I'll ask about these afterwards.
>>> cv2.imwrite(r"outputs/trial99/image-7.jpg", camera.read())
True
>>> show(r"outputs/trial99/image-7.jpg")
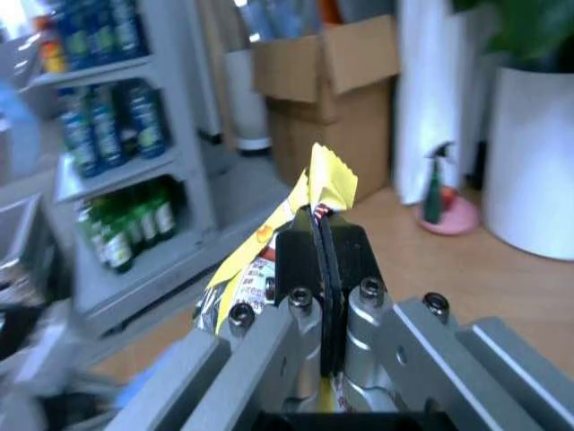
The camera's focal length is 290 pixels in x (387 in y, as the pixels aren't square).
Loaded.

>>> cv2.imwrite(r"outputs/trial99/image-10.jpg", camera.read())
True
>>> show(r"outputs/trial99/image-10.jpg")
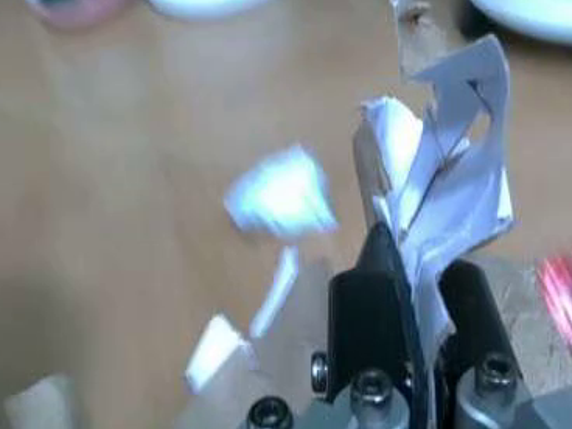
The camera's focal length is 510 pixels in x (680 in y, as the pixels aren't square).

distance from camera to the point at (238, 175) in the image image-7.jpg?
168 cm
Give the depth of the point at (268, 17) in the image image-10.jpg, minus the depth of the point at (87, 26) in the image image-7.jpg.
37 cm
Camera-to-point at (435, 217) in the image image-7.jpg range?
105 cm
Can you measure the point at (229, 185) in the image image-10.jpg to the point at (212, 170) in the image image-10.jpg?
5 cm
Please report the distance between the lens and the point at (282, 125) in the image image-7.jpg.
137 cm
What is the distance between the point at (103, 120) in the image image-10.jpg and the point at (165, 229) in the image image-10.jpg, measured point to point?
30 cm
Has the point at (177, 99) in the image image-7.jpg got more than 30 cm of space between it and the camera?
yes
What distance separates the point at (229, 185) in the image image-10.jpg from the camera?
75 cm
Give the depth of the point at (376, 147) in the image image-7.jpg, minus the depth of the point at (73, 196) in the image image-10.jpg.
46 cm
